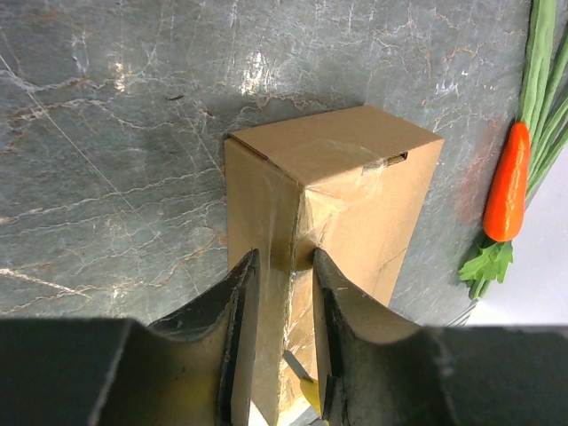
For the small orange carrot versus the brown cardboard carton, closer to the camera is the brown cardboard carton.
